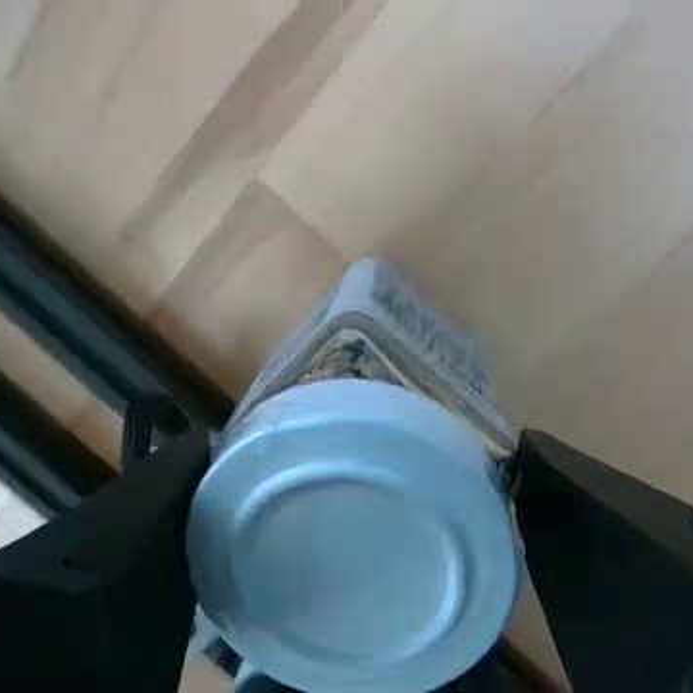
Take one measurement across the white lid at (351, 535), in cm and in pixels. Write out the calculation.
Physical span ≈ 4.2 cm
Opposite edges: (189, 535), (511, 535)
Apparent span = 511 - 189 = 322 px
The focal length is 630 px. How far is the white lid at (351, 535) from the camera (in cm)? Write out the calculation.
Depth = focal length · physical span / apparent span = 630 · 4.2 / 322 = 8.2 cm
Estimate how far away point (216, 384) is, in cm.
20.0
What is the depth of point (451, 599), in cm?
8.1
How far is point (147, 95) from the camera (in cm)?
17.4
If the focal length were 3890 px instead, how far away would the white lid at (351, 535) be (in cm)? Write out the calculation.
Depth = focal length · physical span / apparent span = 3890 · 4.2 / 322 = 50.7 cm
